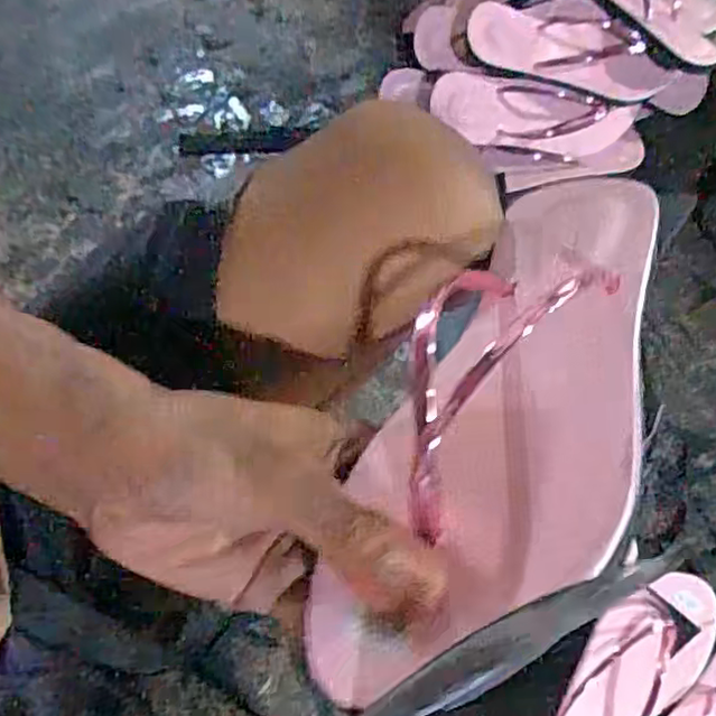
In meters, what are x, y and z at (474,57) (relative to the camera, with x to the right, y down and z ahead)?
(0.136, -0.328, 0.790)

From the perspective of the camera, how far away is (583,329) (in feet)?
0.873

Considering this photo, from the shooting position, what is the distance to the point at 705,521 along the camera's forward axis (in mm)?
616

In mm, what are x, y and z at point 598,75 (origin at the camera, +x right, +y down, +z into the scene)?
(265, -302, 752)

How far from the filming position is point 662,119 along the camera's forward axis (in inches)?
30.79

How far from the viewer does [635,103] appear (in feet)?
2.537

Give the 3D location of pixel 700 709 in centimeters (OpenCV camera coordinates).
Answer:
(28.0, 28.6, 53.0)

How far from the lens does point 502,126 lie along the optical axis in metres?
0.805

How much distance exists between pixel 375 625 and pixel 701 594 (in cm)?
47.7

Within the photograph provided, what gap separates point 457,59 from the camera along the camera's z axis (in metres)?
0.818

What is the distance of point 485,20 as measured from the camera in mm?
764

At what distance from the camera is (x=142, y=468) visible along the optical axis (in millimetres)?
246

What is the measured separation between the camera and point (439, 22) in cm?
85.3
